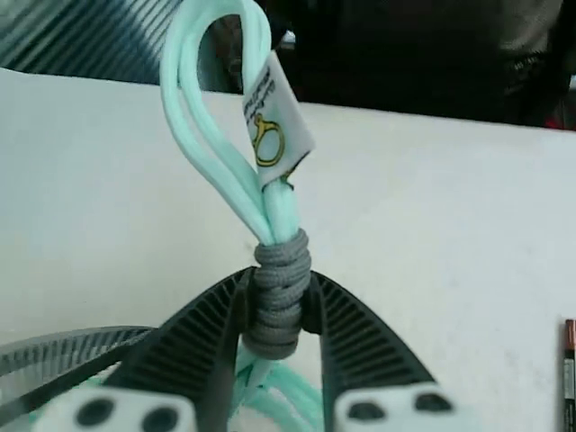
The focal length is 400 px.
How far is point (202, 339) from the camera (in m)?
0.10
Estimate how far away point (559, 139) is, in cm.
41.0
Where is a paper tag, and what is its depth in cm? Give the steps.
Pixel: (281, 137)
Edge pixels: (264, 66), (289, 174)
Apparent size = sqrt((289 - 264)**2 + (174 - 66)**2) = 111 px
Physical size ~ 3.2 cm
Depth = focal length * physical size / apparent size = 400 * 3.2 / 111 = 11.5 cm
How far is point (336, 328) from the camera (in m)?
0.10
